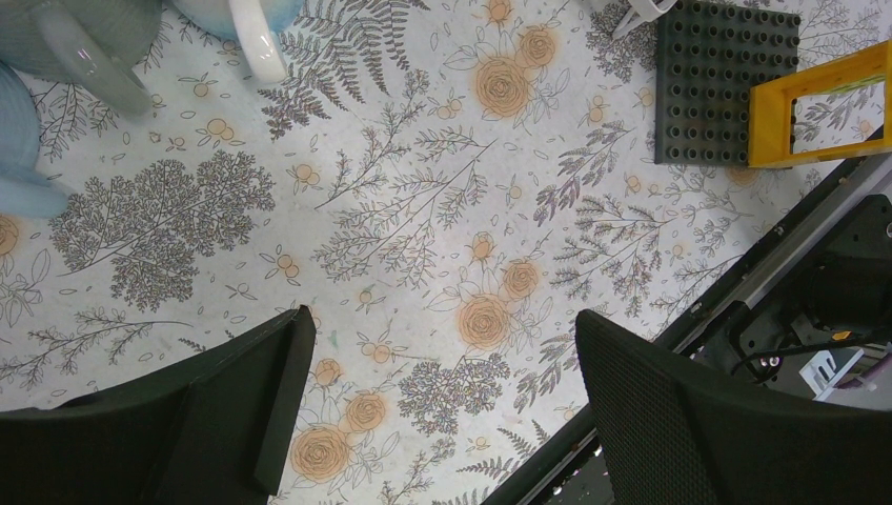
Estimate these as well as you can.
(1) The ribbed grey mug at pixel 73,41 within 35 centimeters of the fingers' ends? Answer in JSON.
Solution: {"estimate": true}
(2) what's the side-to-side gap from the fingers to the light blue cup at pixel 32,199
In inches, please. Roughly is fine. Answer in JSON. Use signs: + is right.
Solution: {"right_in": -8}
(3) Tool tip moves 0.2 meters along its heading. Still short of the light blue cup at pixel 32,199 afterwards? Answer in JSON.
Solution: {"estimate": false}
